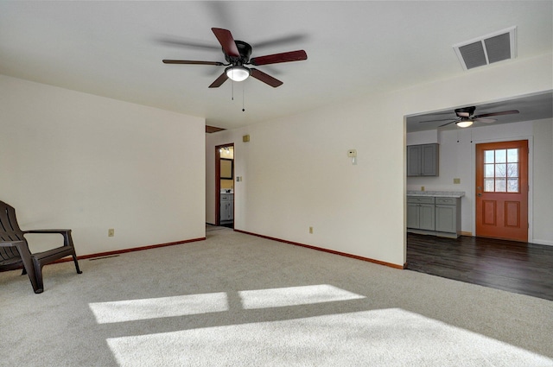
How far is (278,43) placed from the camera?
99.3 inches

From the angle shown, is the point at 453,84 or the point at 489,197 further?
the point at 489,197

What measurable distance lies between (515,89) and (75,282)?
212 inches

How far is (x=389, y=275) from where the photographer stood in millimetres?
3354

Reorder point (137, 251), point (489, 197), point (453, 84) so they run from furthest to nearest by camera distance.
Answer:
point (489, 197)
point (137, 251)
point (453, 84)

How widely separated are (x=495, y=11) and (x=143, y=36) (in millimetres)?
2951

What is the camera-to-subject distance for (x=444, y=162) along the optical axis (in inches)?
248

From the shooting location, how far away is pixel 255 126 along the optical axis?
5887mm

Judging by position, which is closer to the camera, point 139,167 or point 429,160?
point 139,167

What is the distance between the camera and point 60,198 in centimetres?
383

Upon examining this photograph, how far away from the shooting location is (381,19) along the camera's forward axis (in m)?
2.17

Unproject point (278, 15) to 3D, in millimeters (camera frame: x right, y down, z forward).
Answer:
(17, -1342, 2117)

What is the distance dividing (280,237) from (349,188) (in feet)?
6.10

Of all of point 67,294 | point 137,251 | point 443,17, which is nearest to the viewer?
point 443,17

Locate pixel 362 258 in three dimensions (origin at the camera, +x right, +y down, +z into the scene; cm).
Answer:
(132, 115, 406)

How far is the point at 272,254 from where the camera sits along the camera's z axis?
14.4 feet

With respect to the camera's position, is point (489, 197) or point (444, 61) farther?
point (489, 197)

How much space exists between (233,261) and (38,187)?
288cm

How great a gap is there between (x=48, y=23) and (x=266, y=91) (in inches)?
94.1

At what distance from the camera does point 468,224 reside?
6.01 m

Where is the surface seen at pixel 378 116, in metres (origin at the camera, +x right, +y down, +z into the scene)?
(1.52, -1.00, 3.94)

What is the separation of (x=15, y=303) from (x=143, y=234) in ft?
7.13

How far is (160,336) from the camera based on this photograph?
6.55 ft
